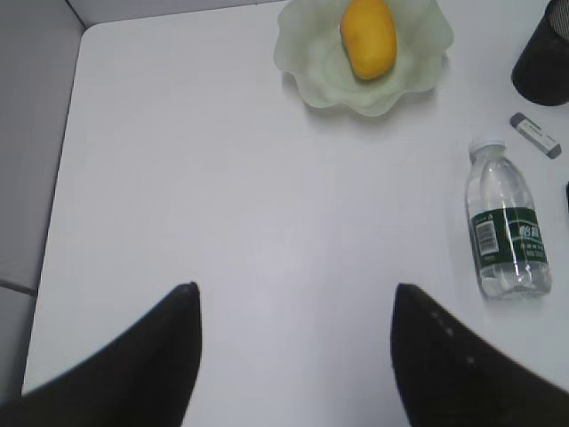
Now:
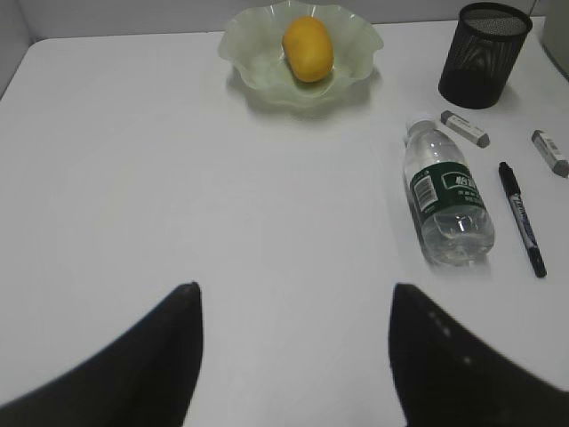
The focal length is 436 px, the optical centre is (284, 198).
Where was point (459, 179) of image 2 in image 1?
[522, 229]
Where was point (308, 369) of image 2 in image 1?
[372, 402]
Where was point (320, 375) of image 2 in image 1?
[382, 407]
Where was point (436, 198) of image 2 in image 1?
[497, 249]
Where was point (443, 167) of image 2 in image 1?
[507, 214]
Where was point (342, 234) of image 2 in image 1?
[402, 266]
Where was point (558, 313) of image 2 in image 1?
out of view
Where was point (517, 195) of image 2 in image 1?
out of view
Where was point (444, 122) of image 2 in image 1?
[515, 126]
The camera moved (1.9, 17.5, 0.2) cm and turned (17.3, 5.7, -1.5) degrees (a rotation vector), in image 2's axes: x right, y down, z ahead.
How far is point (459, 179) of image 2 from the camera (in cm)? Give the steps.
In image 1: (522, 229)
Lens distortion: small
With the camera's turn undone = (522, 229) rotated by (-17.3, -5.7, 1.5) degrees = (480, 370)
Disparity in y = 370 - 179 = 191 px
Pixels from centre = 370 - 198 = 172 px
Depth = (focal length * move down - pixels from centre * move ahead) / disparity = (436 * 17.5 - 172 * 0.2) / 191 = (7630 - 34.4) / 191 = 7595.6 / 191 = 39.8 cm
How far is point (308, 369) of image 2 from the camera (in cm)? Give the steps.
In image 1: (372, 402)
Lens distortion: small
With the camera's turn undone = (372, 402) rotated by (-17.3, -5.7, 1.5) degrees = (333, 592)
Disparity in y = 592 - 369 = 223 px
Pixels from centre = 592 - 198 = 394 px
Depth = (focal length * move down - pixels from centre * move ahead) / disparity = (436 * 17.5 - 394 * 0.2) / 223 = (7630 - 78.8) / 223 = 7551.2 / 223 = 33.9 cm
